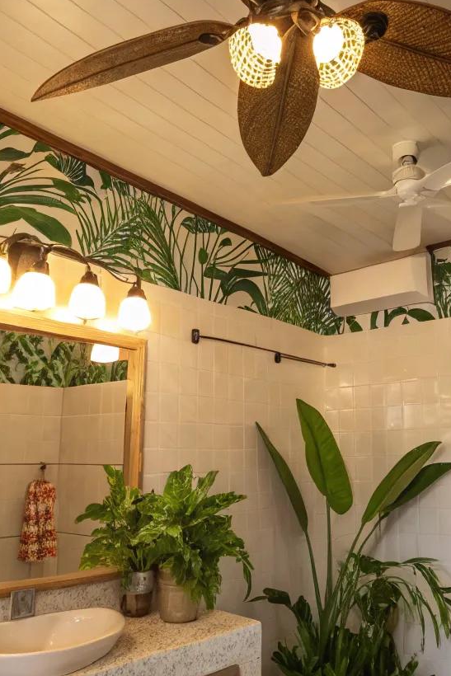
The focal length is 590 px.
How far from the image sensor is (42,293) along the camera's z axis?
7.15 feet

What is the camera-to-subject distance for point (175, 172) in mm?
2631

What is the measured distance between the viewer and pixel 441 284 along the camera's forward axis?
3214 mm

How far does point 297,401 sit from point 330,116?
1407mm

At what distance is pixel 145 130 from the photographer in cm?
232

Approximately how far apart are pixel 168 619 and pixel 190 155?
5.87 ft

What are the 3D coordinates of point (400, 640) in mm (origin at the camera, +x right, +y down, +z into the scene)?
(930, 1608, 3027)

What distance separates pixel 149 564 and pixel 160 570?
0.15 ft

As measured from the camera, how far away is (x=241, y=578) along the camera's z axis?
2864 millimetres

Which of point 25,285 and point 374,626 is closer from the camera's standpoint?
point 25,285

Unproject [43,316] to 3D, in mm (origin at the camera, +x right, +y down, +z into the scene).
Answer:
(-656, -78, 2293)

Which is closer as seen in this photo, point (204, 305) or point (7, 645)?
point (7, 645)

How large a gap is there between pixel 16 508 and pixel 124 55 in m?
1.55

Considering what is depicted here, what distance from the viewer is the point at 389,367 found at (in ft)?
11.0

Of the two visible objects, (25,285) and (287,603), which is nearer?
(25,285)

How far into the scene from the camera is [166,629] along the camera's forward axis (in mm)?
2104

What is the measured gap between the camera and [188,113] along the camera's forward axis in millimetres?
2180

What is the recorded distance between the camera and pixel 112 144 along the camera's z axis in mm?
2447

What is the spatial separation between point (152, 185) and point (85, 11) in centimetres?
102

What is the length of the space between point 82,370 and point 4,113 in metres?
0.98

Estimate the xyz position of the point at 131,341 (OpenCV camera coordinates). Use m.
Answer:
(-0.38, 0.02, 2.53)
